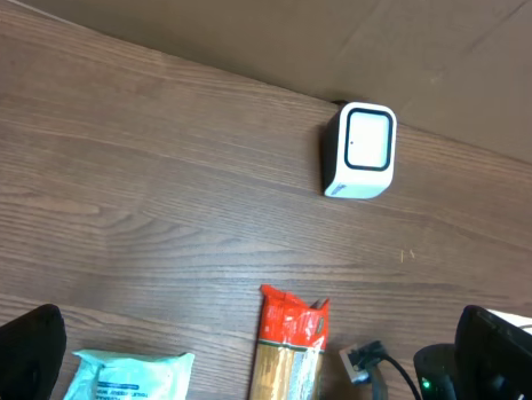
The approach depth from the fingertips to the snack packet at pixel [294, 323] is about 29.3 cm.
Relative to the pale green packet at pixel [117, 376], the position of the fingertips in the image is higher.
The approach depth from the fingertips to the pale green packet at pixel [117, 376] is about 20.4 cm.
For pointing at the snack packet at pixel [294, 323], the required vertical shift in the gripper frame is down.
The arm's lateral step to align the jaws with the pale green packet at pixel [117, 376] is 15.1 cm left.
